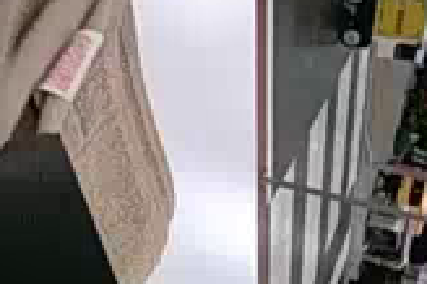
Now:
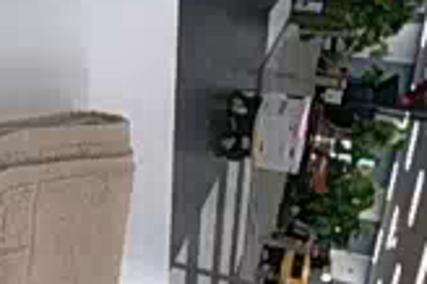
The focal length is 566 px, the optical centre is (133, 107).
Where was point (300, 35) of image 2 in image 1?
out of view
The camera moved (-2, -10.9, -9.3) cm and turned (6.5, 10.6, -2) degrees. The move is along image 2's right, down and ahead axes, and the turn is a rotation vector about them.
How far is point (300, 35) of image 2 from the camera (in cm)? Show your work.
In image 1: out of view, so can't triangulate
Depth by eye ≈ 868.8 cm
